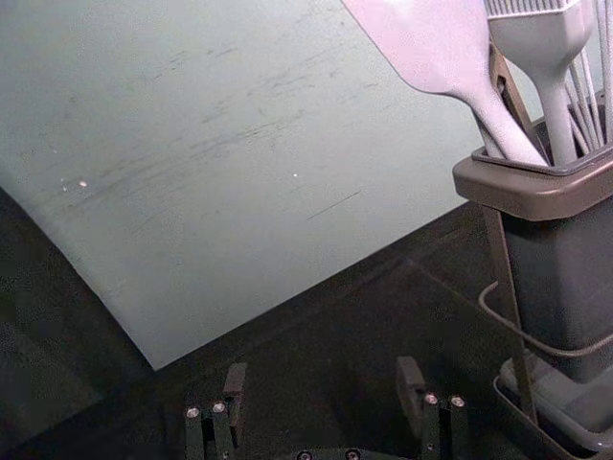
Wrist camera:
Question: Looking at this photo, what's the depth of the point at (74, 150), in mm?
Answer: Roughly 571 millimetres.

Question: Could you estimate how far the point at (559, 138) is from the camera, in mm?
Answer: Roughly 148 millimetres.

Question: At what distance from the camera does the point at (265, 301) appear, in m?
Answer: Roughly 0.753 metres.

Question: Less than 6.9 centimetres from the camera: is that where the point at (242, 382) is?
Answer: No.

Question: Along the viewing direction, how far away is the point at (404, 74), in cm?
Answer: Roughly 14.4 centimetres.

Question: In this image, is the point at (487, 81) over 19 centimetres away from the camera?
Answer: No.

